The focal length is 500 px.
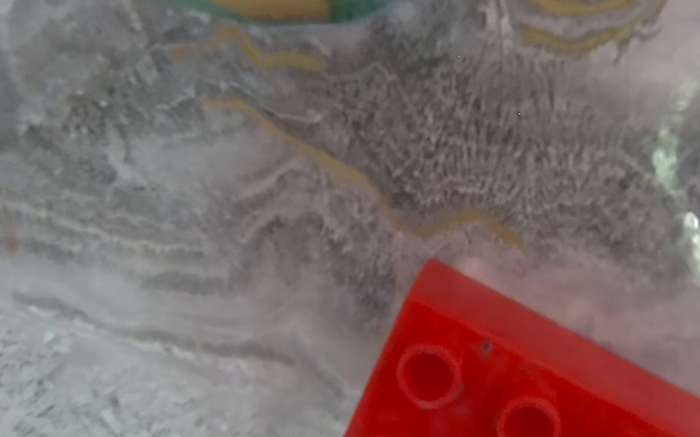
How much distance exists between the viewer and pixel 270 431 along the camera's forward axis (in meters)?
0.110

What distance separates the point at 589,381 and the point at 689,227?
0.032m

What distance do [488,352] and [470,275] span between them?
0.069 ft

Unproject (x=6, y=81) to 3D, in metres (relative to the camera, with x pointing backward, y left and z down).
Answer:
(-0.112, 0.062, -0.024)

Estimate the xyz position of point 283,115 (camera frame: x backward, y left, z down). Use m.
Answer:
(-0.096, 0.010, -0.017)

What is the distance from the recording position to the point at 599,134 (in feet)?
0.260

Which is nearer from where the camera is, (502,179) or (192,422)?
(502,179)

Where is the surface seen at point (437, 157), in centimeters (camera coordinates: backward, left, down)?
(-8.9, -1.6, -1.0)

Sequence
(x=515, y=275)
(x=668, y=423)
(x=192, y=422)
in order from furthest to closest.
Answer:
1. (x=192, y=422)
2. (x=515, y=275)
3. (x=668, y=423)

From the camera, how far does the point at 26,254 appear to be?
0.119 m

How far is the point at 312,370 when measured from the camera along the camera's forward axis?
0.342 ft

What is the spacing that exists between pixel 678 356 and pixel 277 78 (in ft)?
0.285

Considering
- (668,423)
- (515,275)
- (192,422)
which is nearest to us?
(668,423)

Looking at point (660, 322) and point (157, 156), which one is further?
point (157, 156)

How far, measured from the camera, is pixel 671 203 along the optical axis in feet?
0.253

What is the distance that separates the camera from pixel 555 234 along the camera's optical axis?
0.084m

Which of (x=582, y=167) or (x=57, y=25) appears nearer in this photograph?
(x=582, y=167)

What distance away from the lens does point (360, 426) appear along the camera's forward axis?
8.1 cm

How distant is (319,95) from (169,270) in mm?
45

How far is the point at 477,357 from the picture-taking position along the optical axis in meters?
0.072

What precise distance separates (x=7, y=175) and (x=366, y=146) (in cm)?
7.2

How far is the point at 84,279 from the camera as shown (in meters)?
0.116
